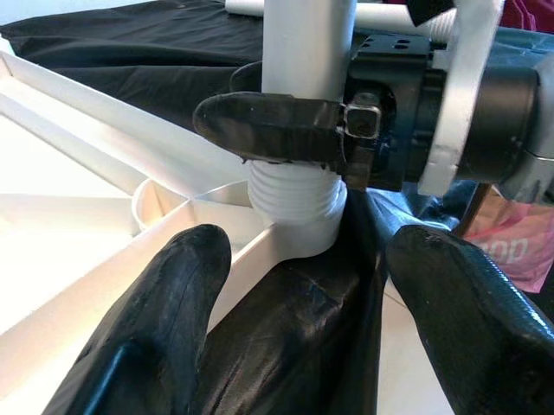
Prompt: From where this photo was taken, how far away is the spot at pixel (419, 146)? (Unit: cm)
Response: 12.6 centimetres

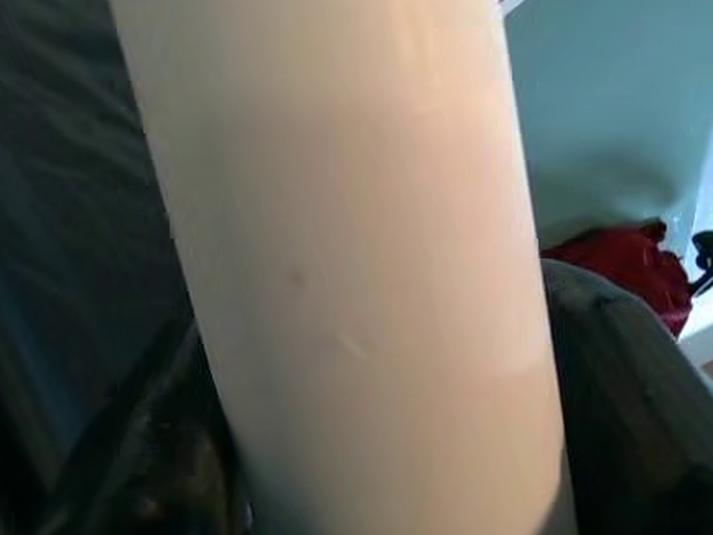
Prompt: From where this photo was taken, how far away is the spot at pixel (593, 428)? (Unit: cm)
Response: 6.2 centimetres

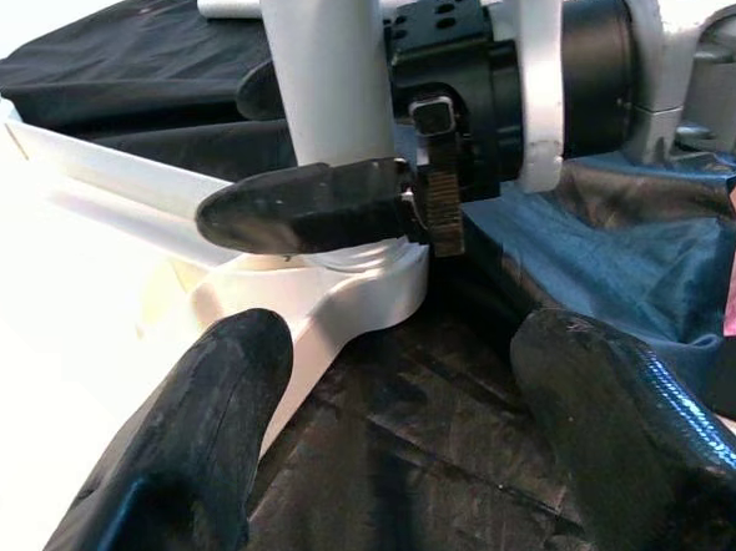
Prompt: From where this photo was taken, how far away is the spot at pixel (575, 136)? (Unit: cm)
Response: 14.4 centimetres

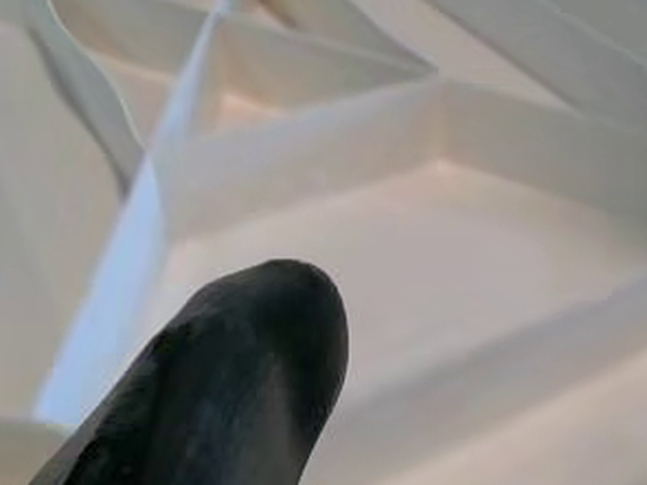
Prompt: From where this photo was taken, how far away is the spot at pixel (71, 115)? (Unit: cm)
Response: 27.3 centimetres

